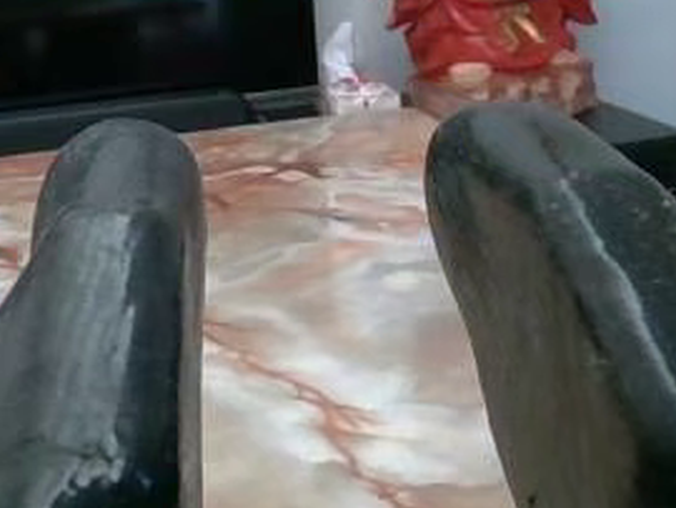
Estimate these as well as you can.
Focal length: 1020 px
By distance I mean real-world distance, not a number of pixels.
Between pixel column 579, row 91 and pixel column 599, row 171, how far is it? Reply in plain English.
distance from pixel column 599, row 171 to pixel column 579, row 91 is roughly 1449 millimetres

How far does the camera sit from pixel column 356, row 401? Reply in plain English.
Seen from the camera, pixel column 356, row 401 lies at a depth of 405 millimetres.

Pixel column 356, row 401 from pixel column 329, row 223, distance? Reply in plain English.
The vector from pixel column 356, row 401 to pixel column 329, row 223 has a length of 219 millimetres.

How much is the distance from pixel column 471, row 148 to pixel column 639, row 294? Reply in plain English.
The distance of pixel column 471, row 148 from pixel column 639, row 294 is about 27 millimetres.

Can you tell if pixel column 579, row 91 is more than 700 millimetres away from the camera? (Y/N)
Y

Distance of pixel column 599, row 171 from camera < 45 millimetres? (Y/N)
N

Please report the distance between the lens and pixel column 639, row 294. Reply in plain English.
From the lens, pixel column 639, row 294 is about 69 millimetres away.

